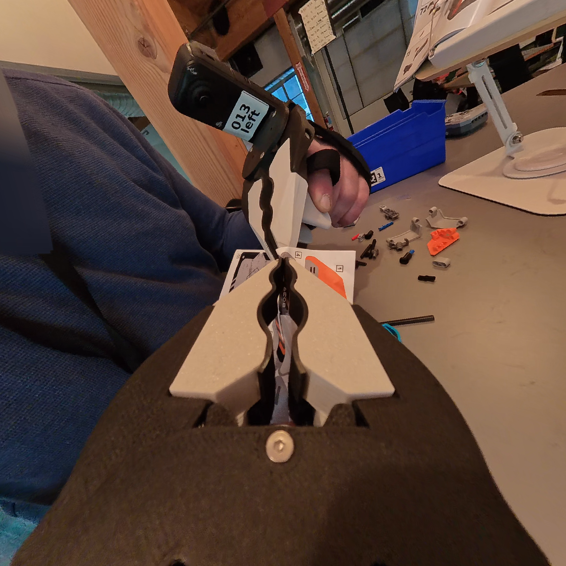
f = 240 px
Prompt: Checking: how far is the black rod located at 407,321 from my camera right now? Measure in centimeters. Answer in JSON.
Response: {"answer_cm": 22.2}

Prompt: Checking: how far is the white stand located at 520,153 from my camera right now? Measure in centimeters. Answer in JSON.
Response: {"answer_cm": 34.4}

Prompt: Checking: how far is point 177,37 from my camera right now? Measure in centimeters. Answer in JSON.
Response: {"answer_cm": 67.3}

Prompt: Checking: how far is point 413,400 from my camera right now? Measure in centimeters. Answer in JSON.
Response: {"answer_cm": 6.2}

